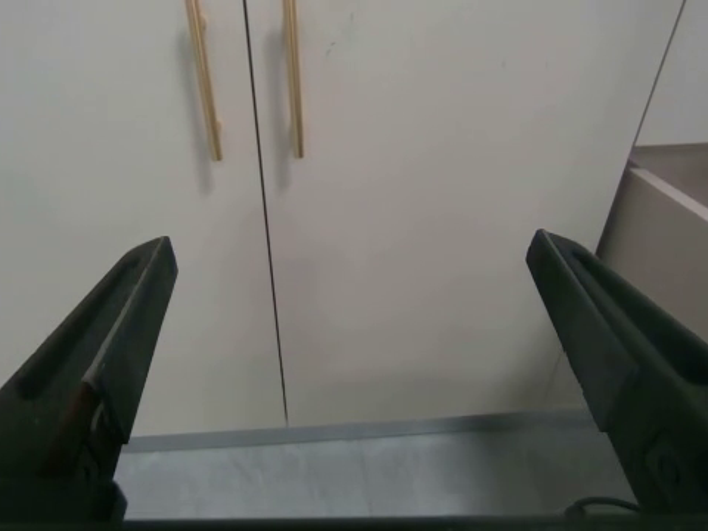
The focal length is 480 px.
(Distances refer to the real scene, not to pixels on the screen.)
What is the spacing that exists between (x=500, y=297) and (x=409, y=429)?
1.049 feet

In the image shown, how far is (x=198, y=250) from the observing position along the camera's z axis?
53.7 centimetres

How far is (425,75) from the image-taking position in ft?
1.538

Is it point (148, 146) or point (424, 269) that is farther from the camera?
point (424, 269)

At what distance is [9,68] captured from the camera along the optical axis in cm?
40.9

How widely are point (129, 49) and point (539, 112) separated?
1.312 feet

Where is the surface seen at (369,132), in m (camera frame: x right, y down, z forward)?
(0.014, -0.134, 0.492)

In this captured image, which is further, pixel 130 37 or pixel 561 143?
pixel 561 143

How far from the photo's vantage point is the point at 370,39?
17.46 inches

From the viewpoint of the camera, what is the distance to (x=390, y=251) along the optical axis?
57.6 cm

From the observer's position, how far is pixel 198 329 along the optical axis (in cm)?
60.1

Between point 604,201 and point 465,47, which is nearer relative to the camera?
point 465,47

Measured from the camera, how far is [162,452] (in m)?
0.795

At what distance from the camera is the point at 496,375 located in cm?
72.3

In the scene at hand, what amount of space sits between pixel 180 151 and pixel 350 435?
56.1cm

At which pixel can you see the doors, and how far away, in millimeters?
(438, 177), 532 millimeters

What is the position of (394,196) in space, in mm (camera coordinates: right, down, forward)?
(43, -75, 536)

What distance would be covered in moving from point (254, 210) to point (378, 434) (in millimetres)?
488
